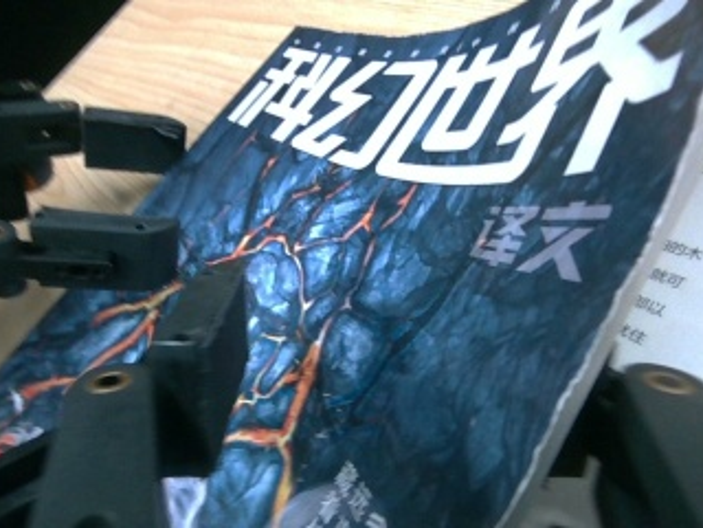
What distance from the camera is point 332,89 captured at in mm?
169

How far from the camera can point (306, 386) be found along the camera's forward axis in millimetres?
114

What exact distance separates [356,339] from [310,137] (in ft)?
0.258

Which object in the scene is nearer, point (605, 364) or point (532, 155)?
point (605, 364)

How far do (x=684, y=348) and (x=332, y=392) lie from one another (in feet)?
0.233

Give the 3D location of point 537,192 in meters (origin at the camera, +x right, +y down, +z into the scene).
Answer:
(0.041, -0.016, 0.109)

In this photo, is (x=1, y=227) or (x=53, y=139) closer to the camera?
(x=1, y=227)

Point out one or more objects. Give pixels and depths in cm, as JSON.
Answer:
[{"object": "cover", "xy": [381, 273], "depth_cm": 12.0}]

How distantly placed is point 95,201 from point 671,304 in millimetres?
226

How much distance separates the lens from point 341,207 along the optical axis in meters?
0.139

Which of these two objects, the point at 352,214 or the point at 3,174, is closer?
the point at 352,214

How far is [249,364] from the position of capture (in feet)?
0.409

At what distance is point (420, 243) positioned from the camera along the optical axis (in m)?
0.120

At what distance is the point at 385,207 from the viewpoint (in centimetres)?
13.1

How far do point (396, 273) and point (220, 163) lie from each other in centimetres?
9.3

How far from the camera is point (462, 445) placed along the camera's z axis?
0.092 m

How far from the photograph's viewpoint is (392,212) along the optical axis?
129 millimetres

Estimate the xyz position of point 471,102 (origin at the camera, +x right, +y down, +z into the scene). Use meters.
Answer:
(0.033, -0.045, 0.135)
